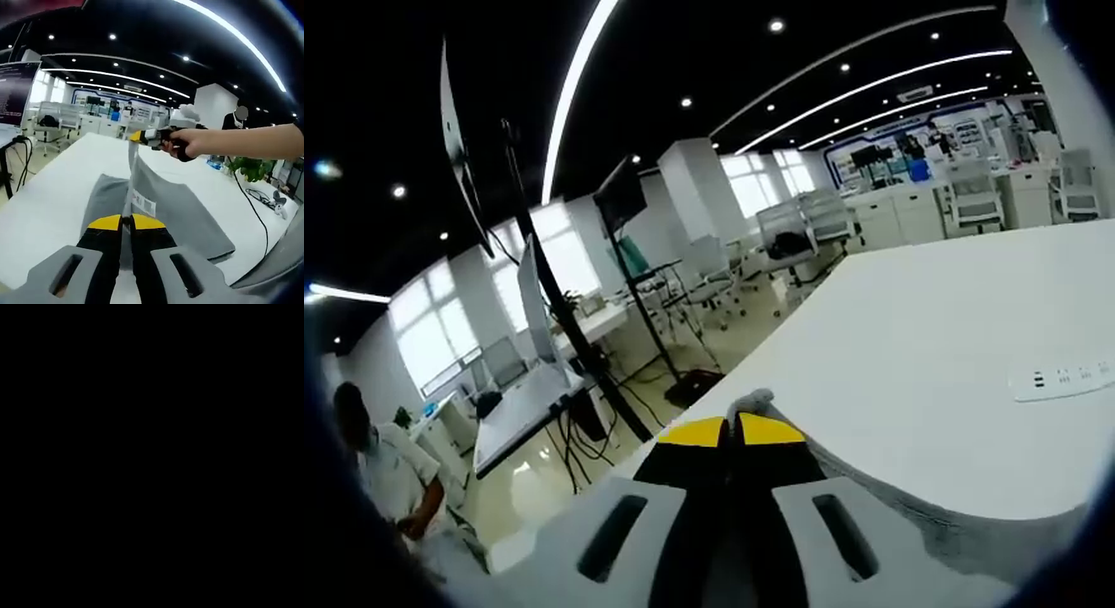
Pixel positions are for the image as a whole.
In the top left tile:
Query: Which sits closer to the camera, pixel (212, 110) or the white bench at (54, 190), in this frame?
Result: white bench at (54, 190)
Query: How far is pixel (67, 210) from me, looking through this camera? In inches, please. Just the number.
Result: 9.3
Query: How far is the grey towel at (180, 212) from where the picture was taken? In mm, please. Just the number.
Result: 373
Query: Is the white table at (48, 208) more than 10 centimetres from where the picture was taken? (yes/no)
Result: yes
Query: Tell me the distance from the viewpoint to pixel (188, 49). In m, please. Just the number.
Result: 2.487
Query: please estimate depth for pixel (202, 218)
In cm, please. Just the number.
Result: 36.2
